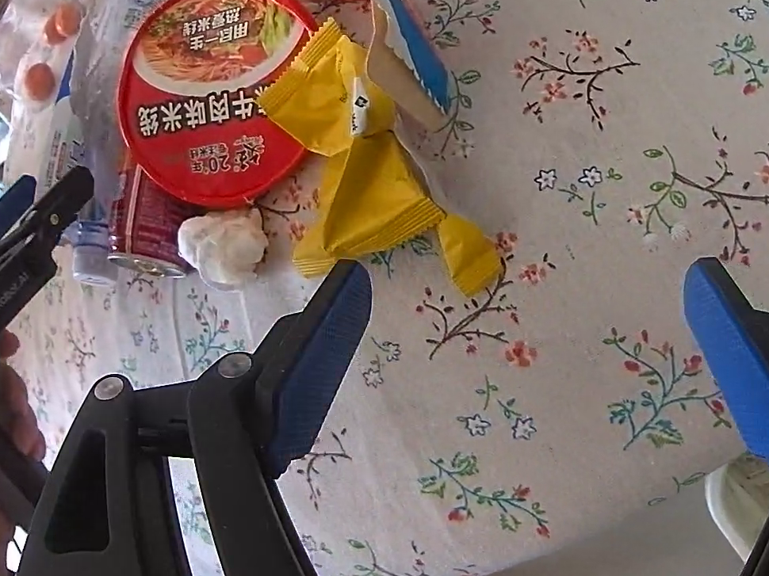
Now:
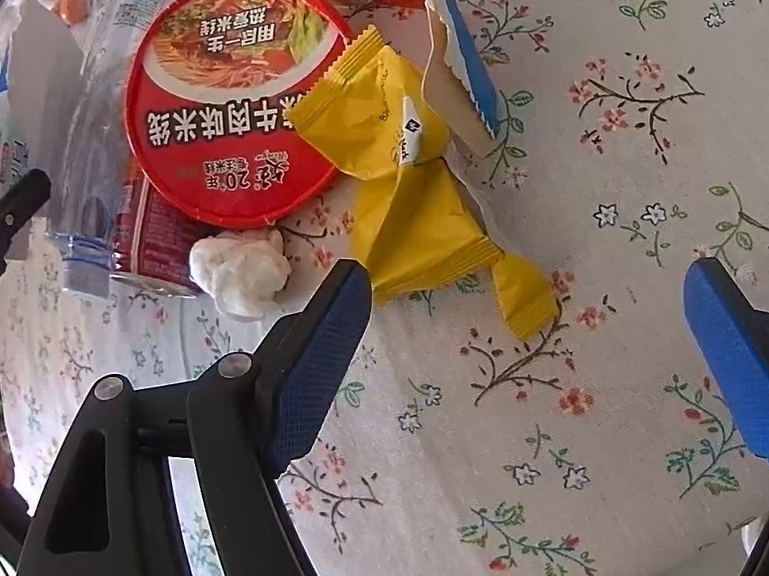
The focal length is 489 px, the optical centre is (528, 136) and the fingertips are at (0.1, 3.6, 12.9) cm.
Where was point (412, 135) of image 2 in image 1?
[361, 110]
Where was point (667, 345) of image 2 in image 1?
[605, 299]
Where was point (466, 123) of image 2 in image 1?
[415, 100]
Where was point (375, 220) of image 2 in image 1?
[333, 189]
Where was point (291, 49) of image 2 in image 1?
[263, 44]
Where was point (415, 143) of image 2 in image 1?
[363, 117]
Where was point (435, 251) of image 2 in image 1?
[384, 214]
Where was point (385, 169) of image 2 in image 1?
[345, 144]
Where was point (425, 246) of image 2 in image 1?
[376, 209]
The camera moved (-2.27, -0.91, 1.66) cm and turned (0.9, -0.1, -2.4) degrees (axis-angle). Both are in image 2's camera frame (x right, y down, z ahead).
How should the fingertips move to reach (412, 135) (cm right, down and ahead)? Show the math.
Same point in image 1: (361, 110)
Lens distortion: too large to triangulate
Estimated depth ≈ 15.2 cm
Right of the camera = (x - centre x) * depth / focal length = (412 - 528) * 15.2 / 489 = -3.6 cm
Down from the camera = (y - centre y) * depth / focal length = (135 - 136) * 15.2 / 489 = 0.0 cm
From the fingertips = (right, down, depth) - fingertips = (-3.6, 0.0, 15.2) - (0.1, 3.6, 12.9) = (-3.7, -3.6, 2.3) cm
If I closed now, would that point be between the fingertips? no
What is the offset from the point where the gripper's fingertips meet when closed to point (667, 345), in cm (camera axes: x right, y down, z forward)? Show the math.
Same point in image 1: (605, 299)
Lens distortion: too large to triangulate
Estimated depth ≈ 15.7 cm
Right of the camera ≈ 4.9 cm
Down from the camera ≈ 7.4 cm
From the fingertips = (right, down, depth) - fingertips = (4.9, 7.4, 15.7) - (0.1, 3.6, 12.9) = (4.8, 3.8, 2.8) cm
If I closed now, would that point be between the fingertips? no
